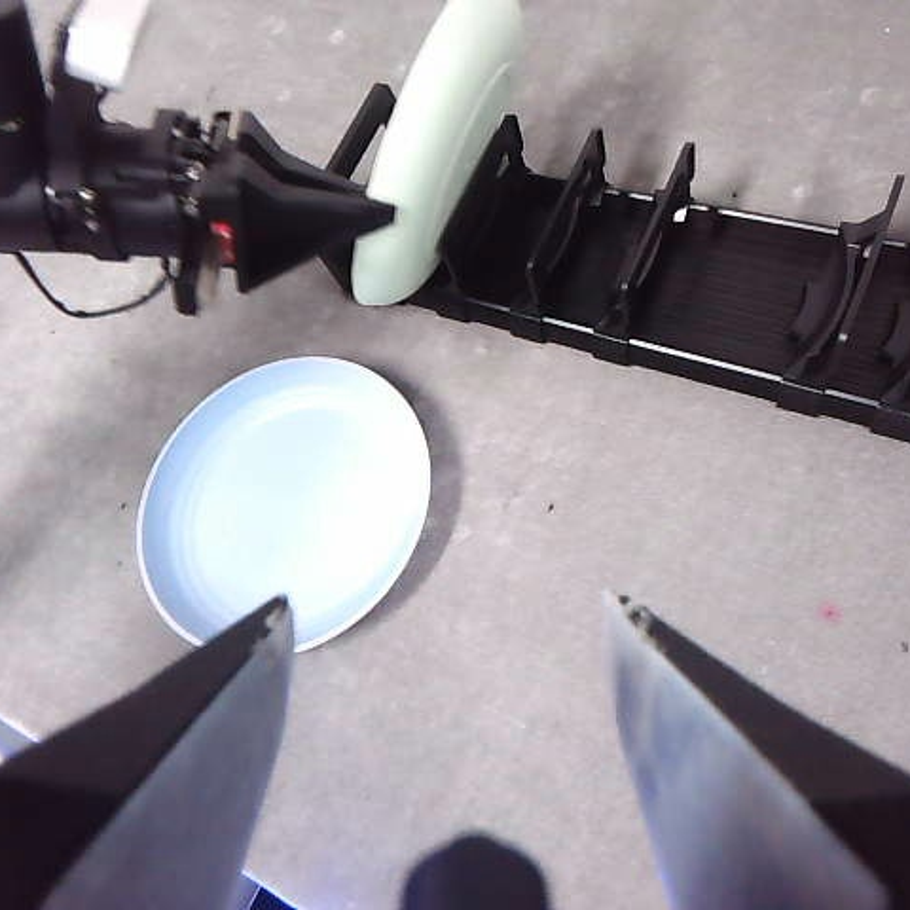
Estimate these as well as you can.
[request] How far are the tips of the gripper jaws from the rack at (696, 292)? Reply in plain English.
[reply] The gap between the jaw tips and the rack at (696, 292) is about 44 centimetres.
[request] How far are the tips of the gripper jaws from the blue plate at (285, 497)? Reply in plain English.
[reply] The gap between the jaw tips and the blue plate at (285, 497) is about 44 centimetres.
[request] How far are the tips of the gripper jaws from the green plate at (438, 143)? Reply in plain English.
[reply] The gap between the jaw tips and the green plate at (438, 143) is about 34 centimetres.
